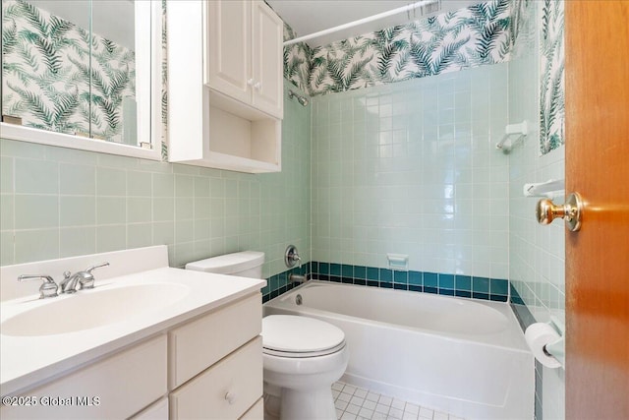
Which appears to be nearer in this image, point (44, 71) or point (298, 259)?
point (44, 71)

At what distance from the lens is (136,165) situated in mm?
1134

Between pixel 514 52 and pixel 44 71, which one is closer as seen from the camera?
pixel 44 71

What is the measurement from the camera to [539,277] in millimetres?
1145

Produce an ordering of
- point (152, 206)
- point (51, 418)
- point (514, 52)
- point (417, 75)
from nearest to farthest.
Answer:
point (51, 418), point (152, 206), point (514, 52), point (417, 75)

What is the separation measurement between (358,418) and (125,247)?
138 cm

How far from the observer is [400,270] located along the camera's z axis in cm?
221

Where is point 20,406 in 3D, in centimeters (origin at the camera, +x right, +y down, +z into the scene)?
(-46, 31, 43)

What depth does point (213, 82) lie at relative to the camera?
1177 mm

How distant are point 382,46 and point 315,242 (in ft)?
5.67

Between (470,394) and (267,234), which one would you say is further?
(267,234)

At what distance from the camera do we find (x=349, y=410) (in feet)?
4.86

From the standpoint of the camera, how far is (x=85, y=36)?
104 centimetres

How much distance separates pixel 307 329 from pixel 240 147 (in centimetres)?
108

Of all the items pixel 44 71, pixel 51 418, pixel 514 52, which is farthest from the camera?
pixel 514 52

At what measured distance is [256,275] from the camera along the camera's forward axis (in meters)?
1.55

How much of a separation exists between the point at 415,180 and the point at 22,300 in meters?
2.17

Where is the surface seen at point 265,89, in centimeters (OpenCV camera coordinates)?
(-26, -65, 148)

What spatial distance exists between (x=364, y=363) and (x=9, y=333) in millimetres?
1555

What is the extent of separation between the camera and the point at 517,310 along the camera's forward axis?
1641mm

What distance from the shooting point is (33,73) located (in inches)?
35.1

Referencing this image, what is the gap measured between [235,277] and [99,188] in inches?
23.4

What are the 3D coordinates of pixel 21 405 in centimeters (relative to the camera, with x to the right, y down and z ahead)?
(-46, 31, 43)
